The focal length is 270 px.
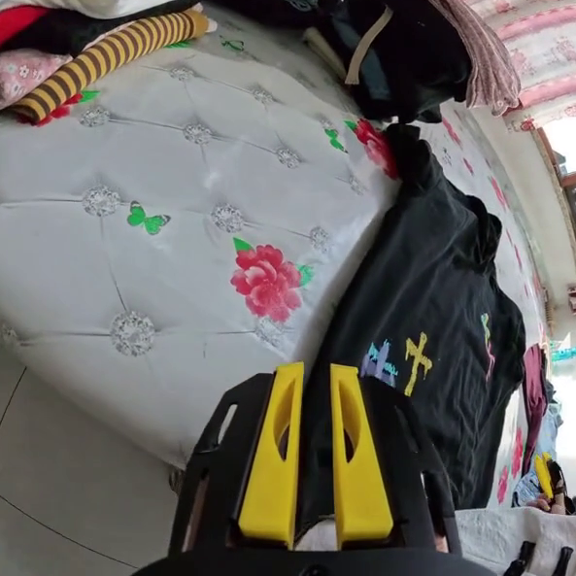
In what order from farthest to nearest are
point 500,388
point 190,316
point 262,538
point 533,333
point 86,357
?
point 533,333, point 500,388, point 190,316, point 86,357, point 262,538

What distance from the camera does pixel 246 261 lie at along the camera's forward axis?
0.824ft

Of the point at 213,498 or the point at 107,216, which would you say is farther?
the point at 107,216

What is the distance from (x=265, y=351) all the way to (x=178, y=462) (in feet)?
0.38

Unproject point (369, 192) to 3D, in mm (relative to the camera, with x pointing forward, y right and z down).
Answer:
(397, 117, -148)

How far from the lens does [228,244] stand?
0.813 feet

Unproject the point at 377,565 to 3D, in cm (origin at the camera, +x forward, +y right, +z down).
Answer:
(3.2, 1.7, 5.4)

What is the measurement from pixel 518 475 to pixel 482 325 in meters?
0.69

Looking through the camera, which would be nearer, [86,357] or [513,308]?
[86,357]

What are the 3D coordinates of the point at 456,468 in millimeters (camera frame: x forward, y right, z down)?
(308, 267, 271)

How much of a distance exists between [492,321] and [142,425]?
71.8cm

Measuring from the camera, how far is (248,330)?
8.92 inches

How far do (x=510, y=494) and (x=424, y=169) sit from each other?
100.0 cm

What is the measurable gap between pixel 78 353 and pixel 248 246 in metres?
0.17

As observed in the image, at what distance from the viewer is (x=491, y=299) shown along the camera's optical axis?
1.840 feet

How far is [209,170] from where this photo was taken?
0.860 ft

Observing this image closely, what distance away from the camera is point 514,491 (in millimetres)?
538

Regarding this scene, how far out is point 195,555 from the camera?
3.7 centimetres

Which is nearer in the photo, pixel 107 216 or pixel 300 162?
pixel 107 216

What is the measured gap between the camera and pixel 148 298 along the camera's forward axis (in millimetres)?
193

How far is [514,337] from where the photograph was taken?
0.54m

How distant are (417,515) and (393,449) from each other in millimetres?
23

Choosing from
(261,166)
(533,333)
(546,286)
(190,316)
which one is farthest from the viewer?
(546,286)
